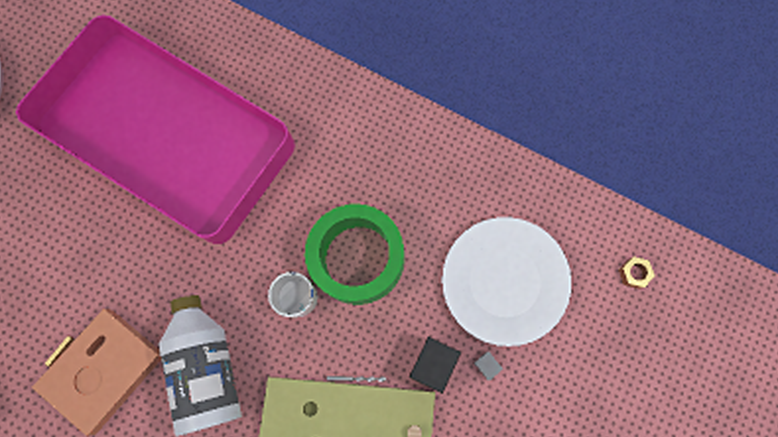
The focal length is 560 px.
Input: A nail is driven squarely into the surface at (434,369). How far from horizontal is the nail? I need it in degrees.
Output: 90
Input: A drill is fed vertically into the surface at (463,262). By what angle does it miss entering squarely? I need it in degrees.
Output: 23
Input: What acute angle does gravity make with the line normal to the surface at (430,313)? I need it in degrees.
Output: 0
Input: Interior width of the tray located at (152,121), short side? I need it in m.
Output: 0.16
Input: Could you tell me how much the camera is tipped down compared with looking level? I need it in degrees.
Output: 76
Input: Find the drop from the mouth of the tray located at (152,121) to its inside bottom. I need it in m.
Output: 0.04
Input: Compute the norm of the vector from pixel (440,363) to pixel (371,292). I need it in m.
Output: 0.10
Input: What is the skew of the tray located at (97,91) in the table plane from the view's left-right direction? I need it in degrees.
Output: 33
